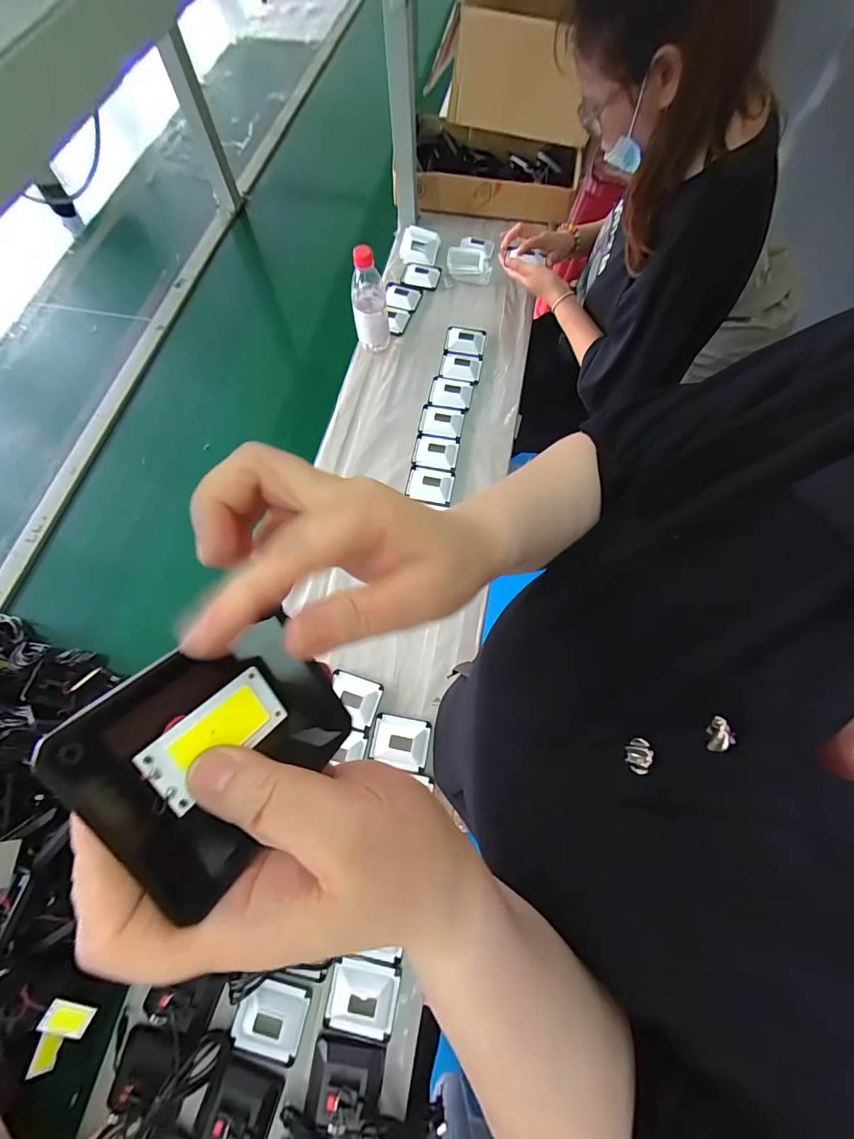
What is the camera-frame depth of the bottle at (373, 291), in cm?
75.5
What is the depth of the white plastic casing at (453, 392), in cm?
79.4
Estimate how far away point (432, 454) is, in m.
0.744
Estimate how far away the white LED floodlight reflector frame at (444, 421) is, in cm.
77.4
